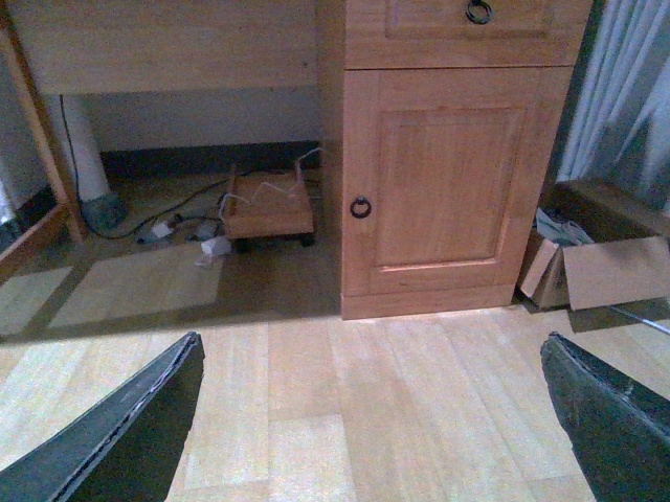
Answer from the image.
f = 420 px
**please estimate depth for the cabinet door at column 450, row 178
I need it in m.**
0.809 meters

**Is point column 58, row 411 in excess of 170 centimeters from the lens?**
No

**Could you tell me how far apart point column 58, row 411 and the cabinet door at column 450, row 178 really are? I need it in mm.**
847 millimeters

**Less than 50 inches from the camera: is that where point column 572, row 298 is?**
Yes

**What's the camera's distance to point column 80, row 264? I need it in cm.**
118.4 centimeters

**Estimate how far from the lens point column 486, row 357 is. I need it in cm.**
85.9 centimeters

